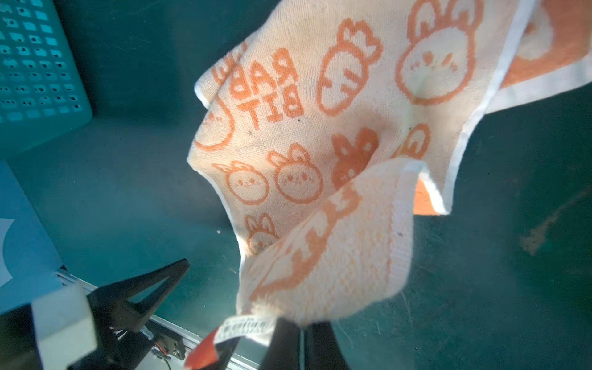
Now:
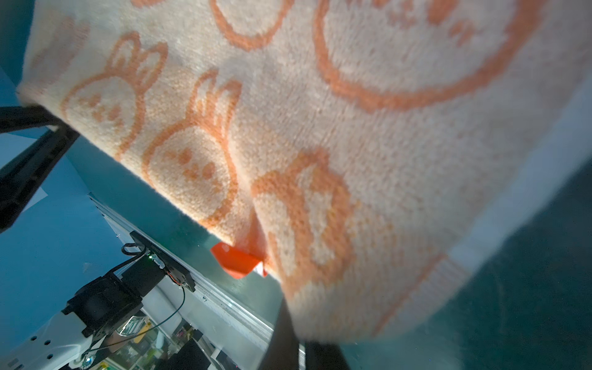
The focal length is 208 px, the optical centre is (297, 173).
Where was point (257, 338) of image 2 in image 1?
out of view
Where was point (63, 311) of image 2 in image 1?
out of view
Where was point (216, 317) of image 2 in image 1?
out of view
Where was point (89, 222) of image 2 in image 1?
hidden
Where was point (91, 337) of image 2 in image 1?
out of view
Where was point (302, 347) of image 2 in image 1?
on the gripper
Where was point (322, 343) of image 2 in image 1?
on the gripper
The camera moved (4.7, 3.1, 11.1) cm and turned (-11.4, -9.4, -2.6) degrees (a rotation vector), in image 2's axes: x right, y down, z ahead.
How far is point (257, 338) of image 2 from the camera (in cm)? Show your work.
In image 1: out of view, so can't triangulate
Depth by eye ≈ 38.5 cm
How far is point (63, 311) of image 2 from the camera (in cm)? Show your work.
In image 1: out of view, so can't triangulate
Depth by eye ≈ 32.2 cm
